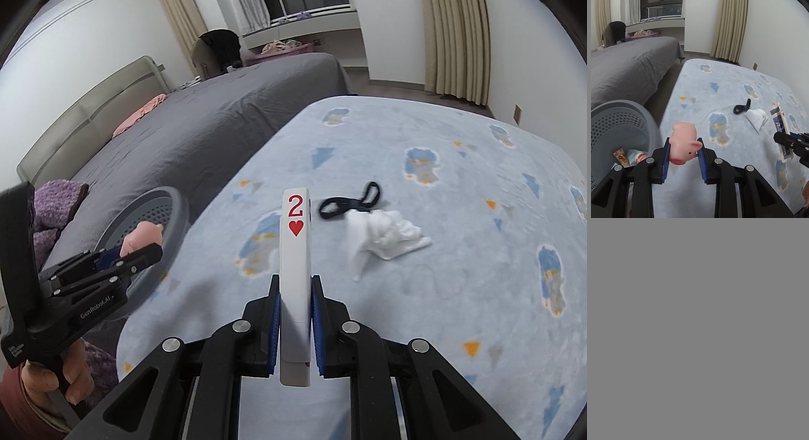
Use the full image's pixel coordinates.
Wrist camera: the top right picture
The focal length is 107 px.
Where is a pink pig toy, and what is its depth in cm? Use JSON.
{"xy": [683, 144], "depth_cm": 9.8}
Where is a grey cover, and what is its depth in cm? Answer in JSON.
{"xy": [614, 70], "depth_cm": 38.7}
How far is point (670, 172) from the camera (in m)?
0.158
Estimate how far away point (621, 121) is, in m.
0.291
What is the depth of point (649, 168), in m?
0.069
